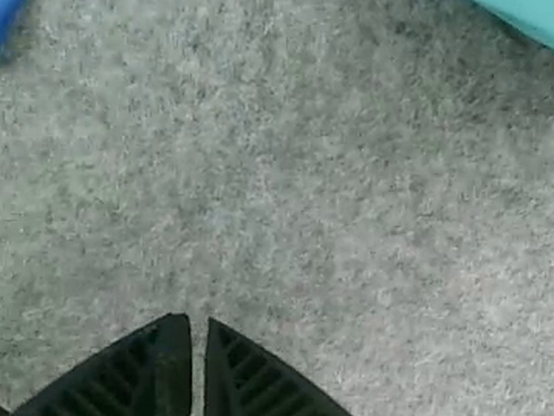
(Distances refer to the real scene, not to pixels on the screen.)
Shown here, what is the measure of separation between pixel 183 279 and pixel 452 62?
0.098 m

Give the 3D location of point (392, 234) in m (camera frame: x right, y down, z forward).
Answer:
(0.034, 0.008, 0.210)

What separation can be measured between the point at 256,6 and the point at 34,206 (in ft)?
0.262

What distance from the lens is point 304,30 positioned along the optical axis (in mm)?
189

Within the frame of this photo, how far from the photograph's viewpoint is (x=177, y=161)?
19.2cm

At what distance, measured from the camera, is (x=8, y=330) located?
0.637 ft

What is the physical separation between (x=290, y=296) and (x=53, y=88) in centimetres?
9.0

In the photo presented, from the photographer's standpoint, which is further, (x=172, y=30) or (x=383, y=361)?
(x=383, y=361)

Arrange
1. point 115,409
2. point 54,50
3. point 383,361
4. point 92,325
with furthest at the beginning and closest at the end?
point 383,361
point 92,325
point 54,50
point 115,409

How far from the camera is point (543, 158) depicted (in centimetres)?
21.3

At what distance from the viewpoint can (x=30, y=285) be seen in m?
0.192

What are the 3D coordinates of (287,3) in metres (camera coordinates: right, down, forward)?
(0.003, -0.054, 0.186)

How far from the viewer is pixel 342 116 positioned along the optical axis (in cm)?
19.7

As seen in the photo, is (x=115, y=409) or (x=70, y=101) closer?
(x=115, y=409)

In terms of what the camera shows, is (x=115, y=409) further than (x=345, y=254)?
No

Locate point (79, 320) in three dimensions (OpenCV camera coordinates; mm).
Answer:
(-57, 33, 198)

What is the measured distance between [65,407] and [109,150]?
9.8cm

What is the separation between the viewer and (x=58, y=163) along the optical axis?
18.5cm

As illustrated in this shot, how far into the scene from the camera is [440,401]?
0.229 meters

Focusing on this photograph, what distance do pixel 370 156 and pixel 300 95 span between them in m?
0.027

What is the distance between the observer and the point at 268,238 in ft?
0.665

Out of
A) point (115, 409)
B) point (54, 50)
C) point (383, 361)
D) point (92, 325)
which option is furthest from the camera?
point (383, 361)

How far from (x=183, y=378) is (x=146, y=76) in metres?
0.093
